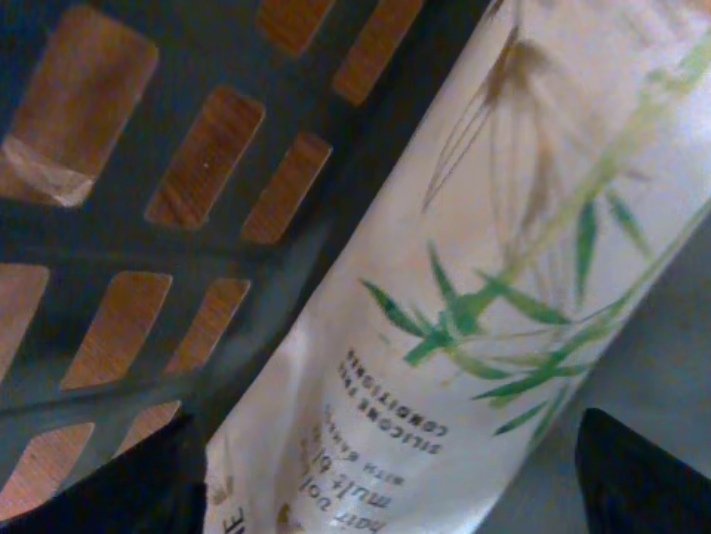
Which lies at the greater depth: the spot at (645, 135) or the spot at (230, 423)?
the spot at (230, 423)

distance camera the spot at (228, 442)
Answer in centimetres. Round it.
12 centimetres

What depth does the camera see the spot at (485, 384) at, in centimetres? Round it.
8 centimetres

At what distance from the camera does the spot at (178, 235) appear, in centimetres? Round it.
9 centimetres

How far is the spot at (249, 217) from me, looking through this camera, in centimetres? Round it.
10 centimetres

Along the viewing direction, how far away is the spot at (368, 470), in centimetres? Round it.
9 centimetres

How far do you reckon the spot at (485, 384) is from the spot at (249, 217), in centimetres? Round it.
6 centimetres

